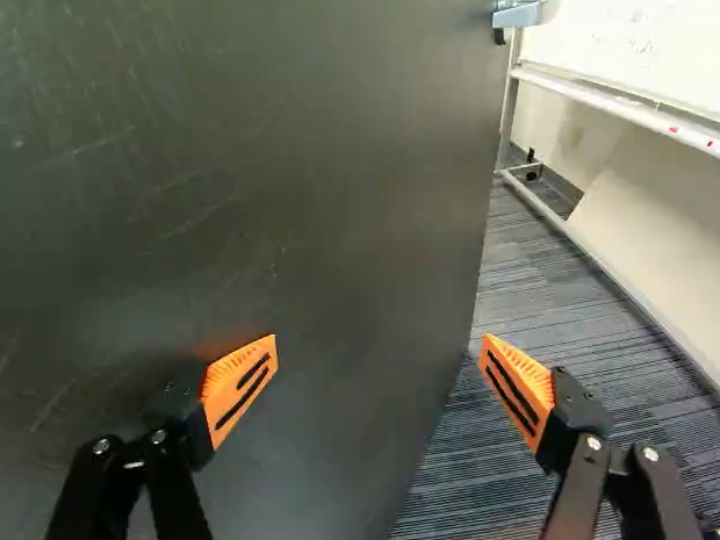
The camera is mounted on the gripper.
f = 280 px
For this image, determine the depth of the spot at pixel [621, 109].
86.1 centimeters
What distance separates the spot at pixel [502, 383] from the camera?
14.8 centimeters
checking depth order, the spot at pixel [561, 440] or the spot at pixel [484, 523] nearer the camera?
The spot at pixel [561, 440]
Give me the range from the camera to the spot at pixel [561, 57].
114.6 centimeters
Camera-to-spot at pixel [660, 383] range?
85.6 centimeters
Please tell me the depth of the spot at pixel [609, 162] as seen from the camera.
117.0 centimeters
